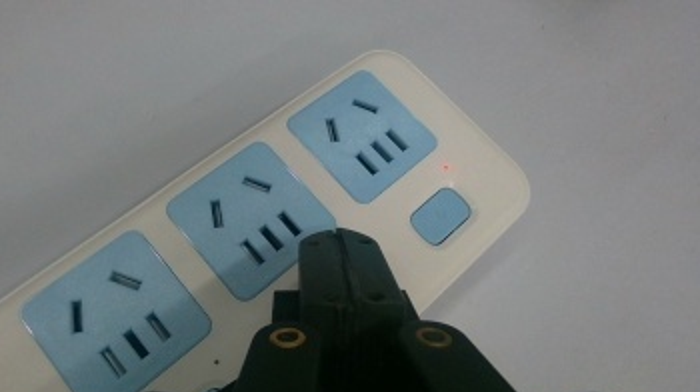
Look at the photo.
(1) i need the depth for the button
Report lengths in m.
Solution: 0.122
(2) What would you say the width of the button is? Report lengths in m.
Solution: 0.011
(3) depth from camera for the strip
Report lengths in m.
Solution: 0.105
